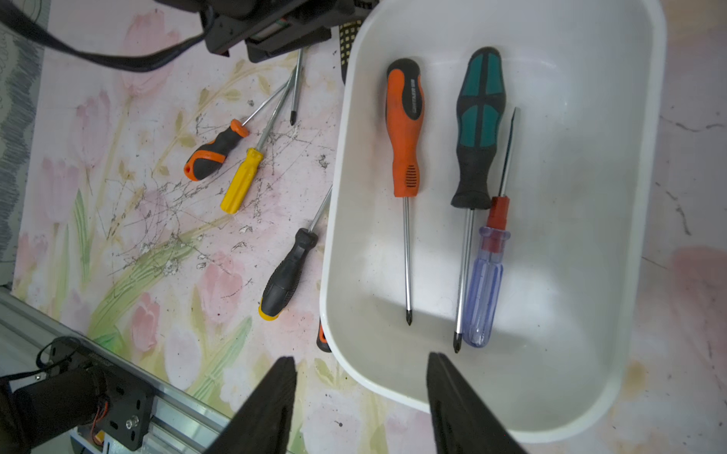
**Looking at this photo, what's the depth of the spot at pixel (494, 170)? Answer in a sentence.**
From the viewpoint of this photo, the spot at pixel (494, 170) is 203 mm away.

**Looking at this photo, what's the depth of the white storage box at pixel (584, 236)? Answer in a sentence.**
From the viewpoint of this photo, the white storage box at pixel (584, 236) is 165 mm away.

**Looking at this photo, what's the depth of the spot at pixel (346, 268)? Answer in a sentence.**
From the viewpoint of this photo, the spot at pixel (346, 268) is 196 mm away.

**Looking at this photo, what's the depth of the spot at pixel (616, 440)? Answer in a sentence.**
From the viewpoint of this photo, the spot at pixel (616, 440) is 180 mm away.

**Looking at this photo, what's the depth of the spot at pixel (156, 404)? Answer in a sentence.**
From the viewpoint of this photo, the spot at pixel (156, 404) is 308 mm away.

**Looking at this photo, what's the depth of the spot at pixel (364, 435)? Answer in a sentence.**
From the viewpoint of this photo, the spot at pixel (364, 435) is 234 mm away.

